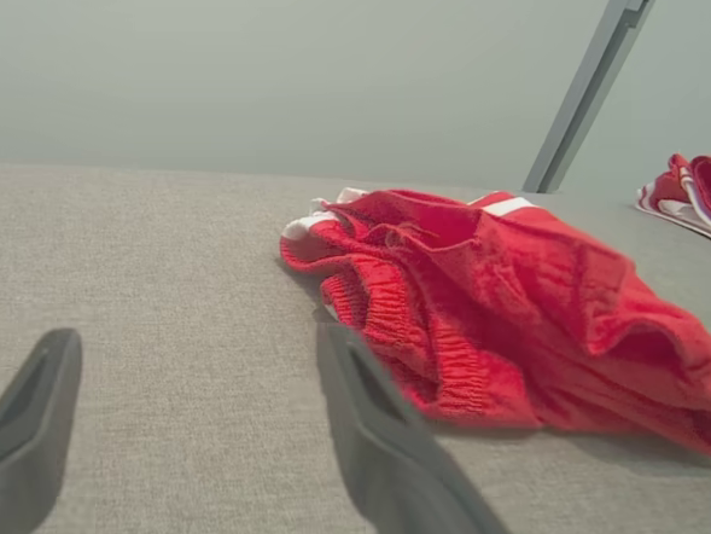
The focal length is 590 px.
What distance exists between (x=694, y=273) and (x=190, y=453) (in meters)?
0.386

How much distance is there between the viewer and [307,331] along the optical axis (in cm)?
27.4

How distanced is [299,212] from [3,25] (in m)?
0.430

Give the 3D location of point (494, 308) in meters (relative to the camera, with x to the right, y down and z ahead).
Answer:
(0.051, 0.016, 0.241)

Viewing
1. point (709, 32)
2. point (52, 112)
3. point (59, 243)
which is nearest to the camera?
point (59, 243)

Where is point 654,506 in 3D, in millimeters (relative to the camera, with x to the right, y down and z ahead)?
(112, 92, 248)

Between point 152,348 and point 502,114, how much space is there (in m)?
0.719

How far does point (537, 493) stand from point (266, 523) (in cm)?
10.5

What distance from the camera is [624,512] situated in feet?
0.787

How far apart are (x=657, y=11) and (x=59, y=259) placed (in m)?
0.836

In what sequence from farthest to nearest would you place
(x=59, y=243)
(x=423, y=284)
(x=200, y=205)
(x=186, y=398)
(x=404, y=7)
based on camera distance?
1. (x=404, y=7)
2. (x=200, y=205)
3. (x=59, y=243)
4. (x=423, y=284)
5. (x=186, y=398)

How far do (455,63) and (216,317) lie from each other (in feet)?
2.027

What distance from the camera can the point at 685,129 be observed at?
98.9 cm

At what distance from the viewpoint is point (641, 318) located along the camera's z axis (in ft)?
0.768

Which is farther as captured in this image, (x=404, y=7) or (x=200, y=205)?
(x=404, y=7)

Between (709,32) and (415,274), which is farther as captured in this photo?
(709,32)

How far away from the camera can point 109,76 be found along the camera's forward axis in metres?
0.633

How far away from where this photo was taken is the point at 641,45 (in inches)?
34.33

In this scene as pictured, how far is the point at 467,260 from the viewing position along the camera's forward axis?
24.0 cm

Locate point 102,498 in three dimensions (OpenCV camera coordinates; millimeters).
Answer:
(-79, 74, 173)

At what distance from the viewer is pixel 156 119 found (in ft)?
2.236

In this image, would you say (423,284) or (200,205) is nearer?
(423,284)

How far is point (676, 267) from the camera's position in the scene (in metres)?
0.456
